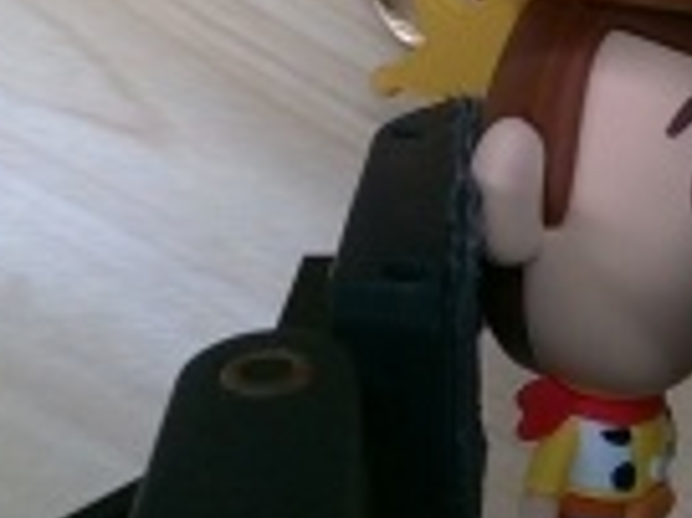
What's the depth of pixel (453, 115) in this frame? approximately 103 mm
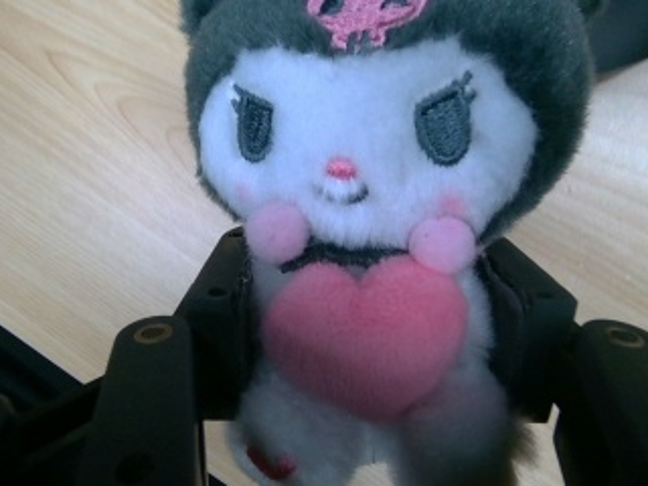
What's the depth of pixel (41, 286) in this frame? approximately 233 mm
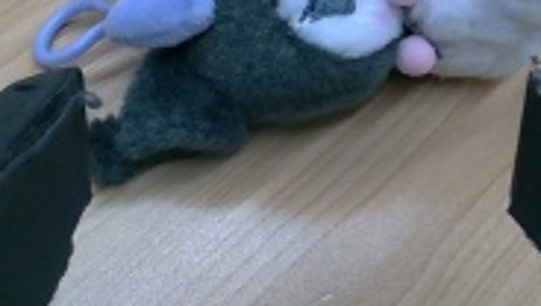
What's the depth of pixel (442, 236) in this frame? approximately 158 mm
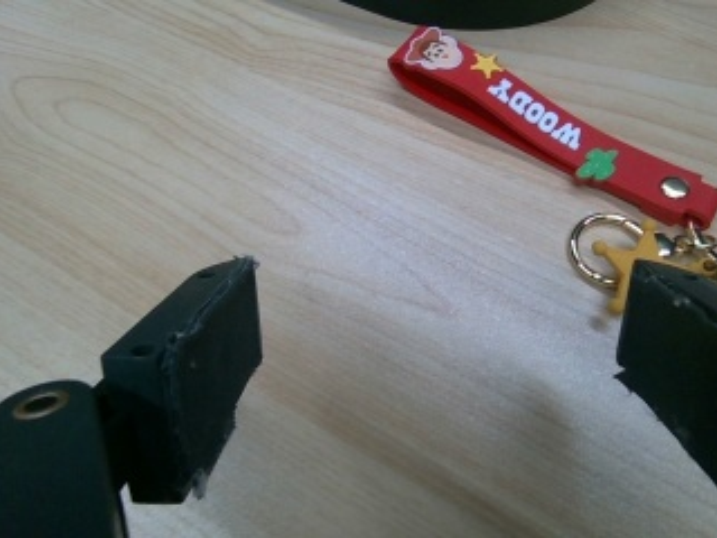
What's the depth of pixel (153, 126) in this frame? approximately 168 mm
